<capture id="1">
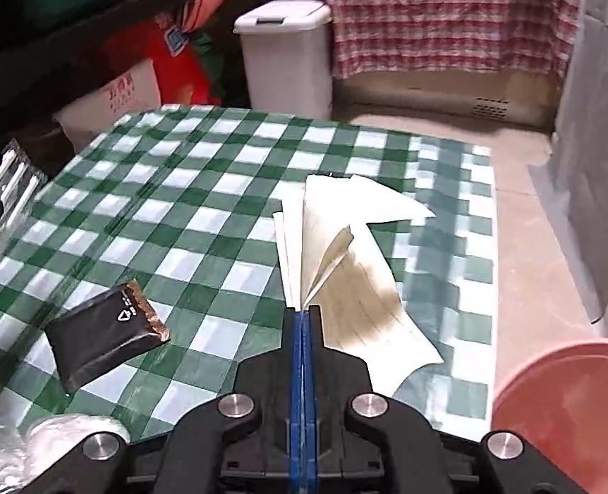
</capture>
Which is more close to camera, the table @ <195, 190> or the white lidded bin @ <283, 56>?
The table is in front.
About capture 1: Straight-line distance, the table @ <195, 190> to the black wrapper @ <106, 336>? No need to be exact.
That's roughly 7 inches.
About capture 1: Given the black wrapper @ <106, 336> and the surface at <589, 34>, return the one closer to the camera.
The black wrapper @ <106, 336>, it seems.
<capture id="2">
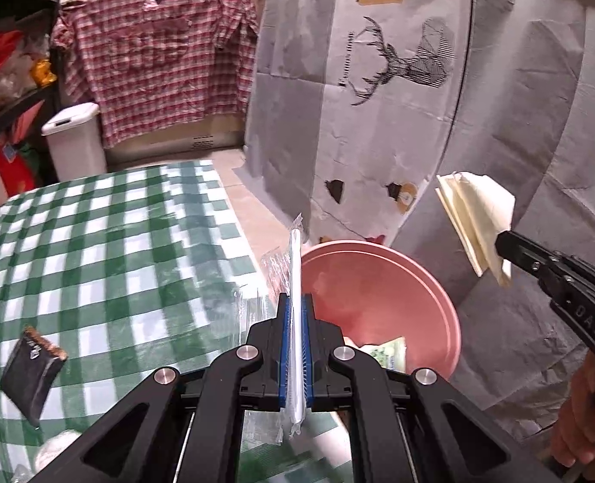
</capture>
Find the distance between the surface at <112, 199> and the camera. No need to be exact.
13 inches, roughly.
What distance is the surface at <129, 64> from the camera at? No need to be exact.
It's roughly 26 inches from the lens.
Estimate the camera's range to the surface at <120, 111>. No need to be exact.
That's 30 inches.
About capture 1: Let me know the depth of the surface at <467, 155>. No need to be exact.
Around 18 inches.
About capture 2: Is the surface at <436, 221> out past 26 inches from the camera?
no
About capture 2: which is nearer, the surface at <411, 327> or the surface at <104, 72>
The surface at <411, 327> is closest.
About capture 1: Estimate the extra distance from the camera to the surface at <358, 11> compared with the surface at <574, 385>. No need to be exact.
The surface at <358, 11> sits 26 inches further back.
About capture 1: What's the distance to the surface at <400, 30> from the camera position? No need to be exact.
Estimated at 39 inches.
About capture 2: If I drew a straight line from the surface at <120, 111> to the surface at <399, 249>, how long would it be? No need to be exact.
My estimate is 41 inches.
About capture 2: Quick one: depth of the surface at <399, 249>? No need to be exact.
Depth: 16 inches.
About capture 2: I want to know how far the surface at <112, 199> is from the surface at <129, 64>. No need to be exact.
I'd say 30 inches.
